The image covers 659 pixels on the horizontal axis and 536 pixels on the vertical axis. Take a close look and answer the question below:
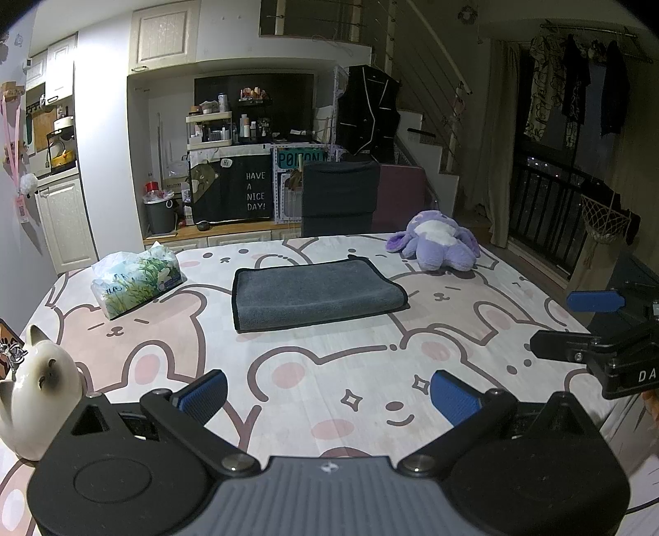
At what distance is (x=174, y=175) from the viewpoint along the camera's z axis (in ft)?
7.191

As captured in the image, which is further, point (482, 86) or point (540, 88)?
point (482, 86)

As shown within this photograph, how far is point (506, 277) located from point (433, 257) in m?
0.224

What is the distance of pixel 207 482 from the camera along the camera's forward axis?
0.172 feet

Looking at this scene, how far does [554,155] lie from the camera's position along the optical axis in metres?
2.078

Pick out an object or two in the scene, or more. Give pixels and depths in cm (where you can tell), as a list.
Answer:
- purple plush toy (437, 243): 66.1 cm
- white cat figurine (39, 387)
- dark chair (340, 198): 138.6 cm
- tissue pack (138, 278): 49.2 cm
- table (330, 363): 43.4 cm

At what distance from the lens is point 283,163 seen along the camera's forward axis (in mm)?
2025

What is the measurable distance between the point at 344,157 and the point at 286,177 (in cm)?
44.6

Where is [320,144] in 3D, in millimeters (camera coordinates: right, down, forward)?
(-54, -1112, 2006)

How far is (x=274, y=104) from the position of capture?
2.081m

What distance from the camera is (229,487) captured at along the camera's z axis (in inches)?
2.03

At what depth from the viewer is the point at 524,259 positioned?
2627 mm

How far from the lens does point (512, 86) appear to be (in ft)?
6.744

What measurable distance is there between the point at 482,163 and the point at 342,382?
10.571 feet

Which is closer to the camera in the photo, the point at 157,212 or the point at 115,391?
the point at 115,391

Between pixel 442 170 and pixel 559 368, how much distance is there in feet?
7.814

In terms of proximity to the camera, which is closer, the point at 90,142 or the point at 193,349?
the point at 193,349

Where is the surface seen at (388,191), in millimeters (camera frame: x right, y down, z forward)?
(429, -770, 2064)
